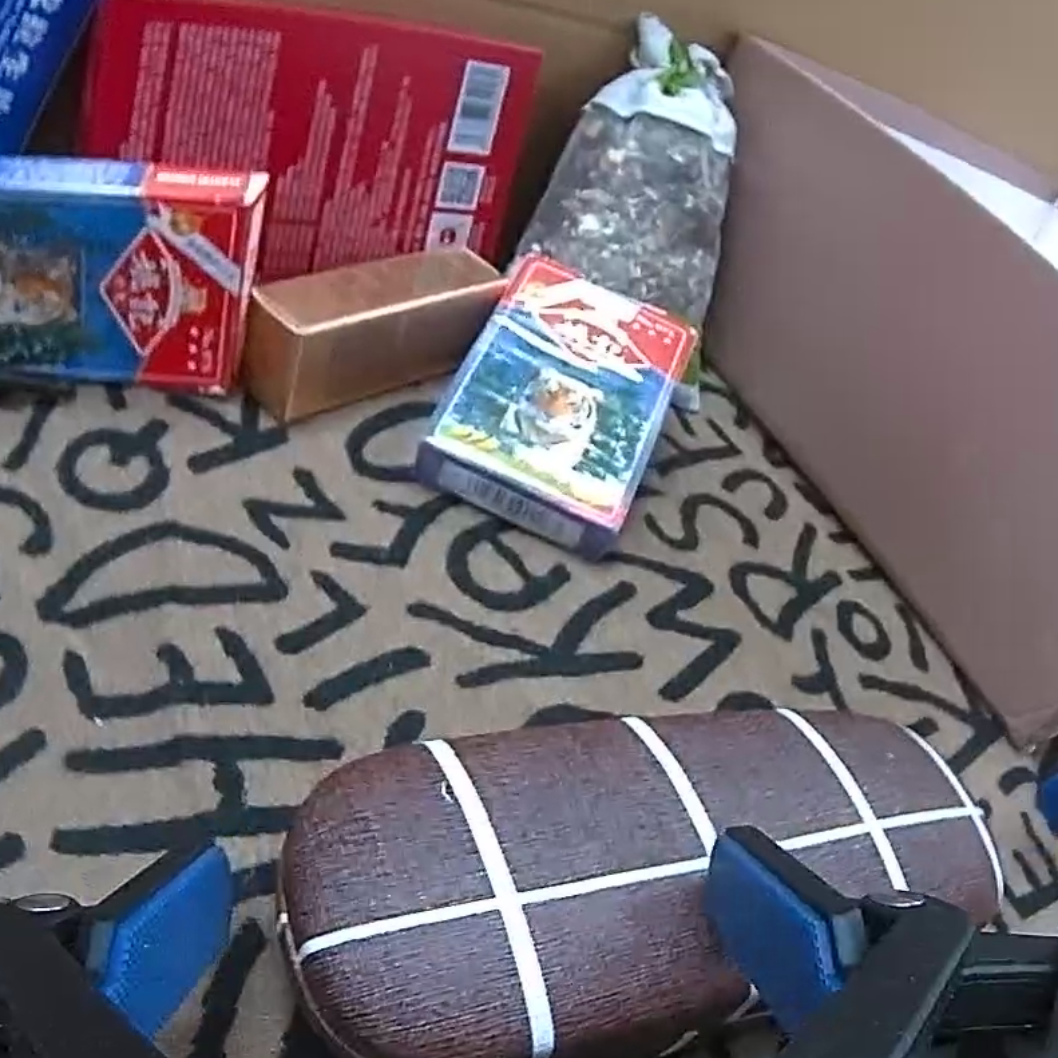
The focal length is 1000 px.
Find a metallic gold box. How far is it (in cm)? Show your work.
Position in the image: (375, 333)
Endpoints: (358, 264), (384, 394)
Span in pixels = √((384 − 358)² + (394 − 264)²) = 133 px
True span ≈ 3.8 cm
Depth = focal length × true span ÷ span in pixels = 1000 × 3.8 ÷ 133 = 28.6 cm
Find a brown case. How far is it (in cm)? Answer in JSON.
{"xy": [636, 884], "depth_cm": 14.6}
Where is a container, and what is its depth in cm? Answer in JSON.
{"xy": [1009, 454], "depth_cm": 26.6}
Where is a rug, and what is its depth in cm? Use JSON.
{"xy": [114, 642], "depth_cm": 20.4}
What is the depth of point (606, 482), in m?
0.268
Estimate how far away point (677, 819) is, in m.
0.153
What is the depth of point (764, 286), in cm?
34.2
